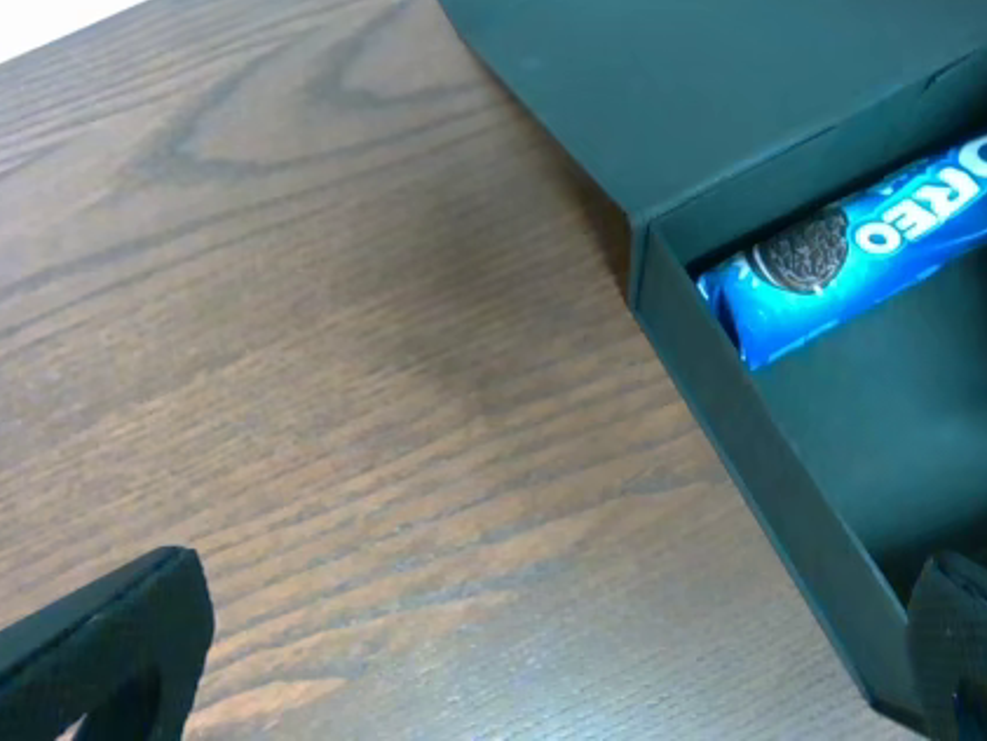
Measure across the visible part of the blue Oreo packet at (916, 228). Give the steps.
Actual size ~ 4.0 cm
Opposite edges: (890, 176), (937, 269)
Apparent size = sqrt((937 - 890)**2 + (269 - 176)**2) = 104 px
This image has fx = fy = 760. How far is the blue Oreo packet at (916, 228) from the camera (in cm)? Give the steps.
Depth = focal length * actual size / apparent size = 760 * 4.0 / 104 = 29.2 cm
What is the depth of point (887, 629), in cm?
22.6
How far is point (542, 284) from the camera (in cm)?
33.6
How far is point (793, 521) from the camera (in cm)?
26.7
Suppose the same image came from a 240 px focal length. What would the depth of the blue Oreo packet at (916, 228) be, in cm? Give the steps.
Depth = focal length * actual size / apparent size = 240 * 4.0 / 104 = 9.2 cm
